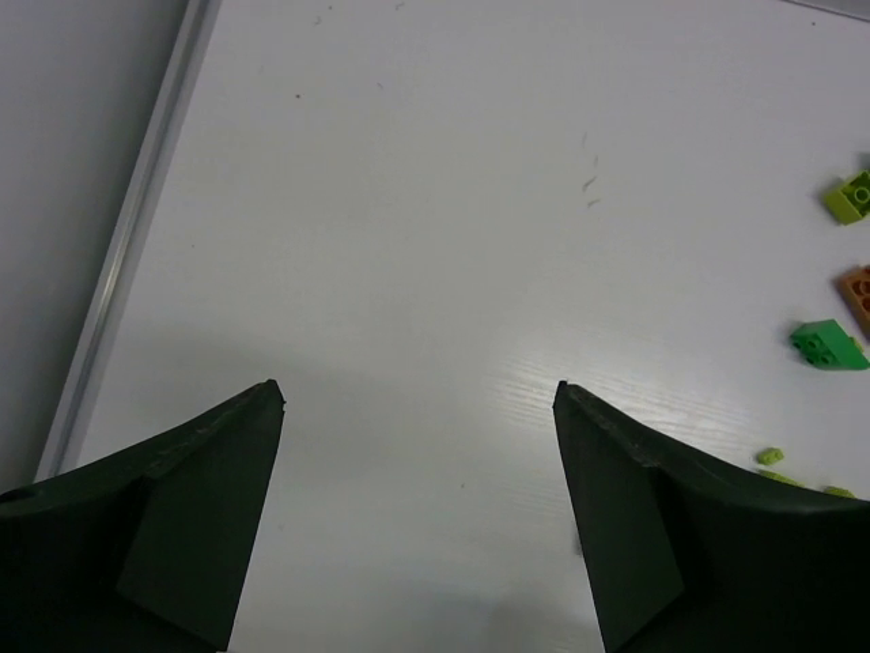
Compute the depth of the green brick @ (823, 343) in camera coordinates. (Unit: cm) about 42.2 cm
